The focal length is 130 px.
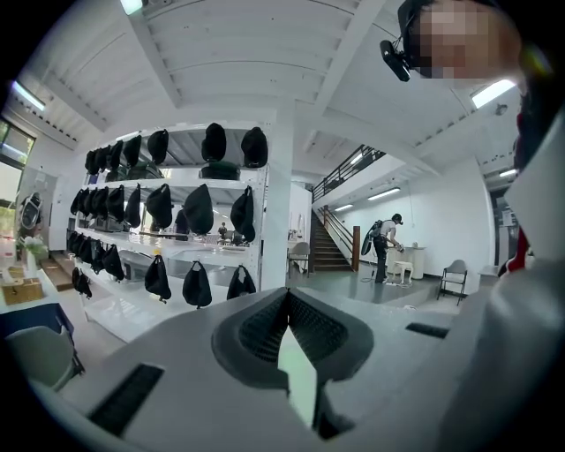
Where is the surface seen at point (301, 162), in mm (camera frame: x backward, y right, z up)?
(-5357, 734, 2574)

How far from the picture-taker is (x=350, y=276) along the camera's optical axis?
2.697m

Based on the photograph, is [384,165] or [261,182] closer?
[261,182]

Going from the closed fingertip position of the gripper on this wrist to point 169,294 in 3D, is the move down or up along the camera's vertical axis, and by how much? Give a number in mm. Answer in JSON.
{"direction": "down", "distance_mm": 355}

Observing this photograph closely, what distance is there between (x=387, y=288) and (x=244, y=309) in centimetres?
285.2

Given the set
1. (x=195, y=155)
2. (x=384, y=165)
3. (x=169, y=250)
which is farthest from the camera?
(x=384, y=165)

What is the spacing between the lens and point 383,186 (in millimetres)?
3301

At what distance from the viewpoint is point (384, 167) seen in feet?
7.968

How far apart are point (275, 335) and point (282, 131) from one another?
1.608 metres

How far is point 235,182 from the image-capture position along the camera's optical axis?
69.4 centimetres

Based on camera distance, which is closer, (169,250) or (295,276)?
(169,250)

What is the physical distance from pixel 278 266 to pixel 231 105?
1.925 m

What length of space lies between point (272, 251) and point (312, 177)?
234.49 inches

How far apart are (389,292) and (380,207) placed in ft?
9.626

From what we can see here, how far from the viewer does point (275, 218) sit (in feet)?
3.881

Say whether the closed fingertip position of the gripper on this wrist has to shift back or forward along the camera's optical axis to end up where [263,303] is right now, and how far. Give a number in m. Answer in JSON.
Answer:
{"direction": "back", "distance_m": 0.027}

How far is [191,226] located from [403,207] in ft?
14.772

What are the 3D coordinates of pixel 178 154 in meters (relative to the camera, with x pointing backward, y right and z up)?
(-0.997, -1.011, 0.657)

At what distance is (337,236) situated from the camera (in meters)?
4.199

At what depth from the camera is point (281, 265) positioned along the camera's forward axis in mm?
1163

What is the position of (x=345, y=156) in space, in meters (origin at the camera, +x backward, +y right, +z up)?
(-4.299, 2.229, 2.422)

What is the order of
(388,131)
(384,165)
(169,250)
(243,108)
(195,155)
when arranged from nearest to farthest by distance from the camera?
1. (169,250)
2. (195,155)
3. (243,108)
4. (388,131)
5. (384,165)

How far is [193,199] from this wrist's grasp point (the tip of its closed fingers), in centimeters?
67.3

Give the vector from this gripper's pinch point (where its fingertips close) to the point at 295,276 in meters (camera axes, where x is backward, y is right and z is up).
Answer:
(-2.664, 0.233, -1.115)

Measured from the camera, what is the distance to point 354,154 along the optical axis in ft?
12.095

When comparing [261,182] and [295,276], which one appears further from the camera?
[295,276]

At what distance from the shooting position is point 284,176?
123.3 centimetres
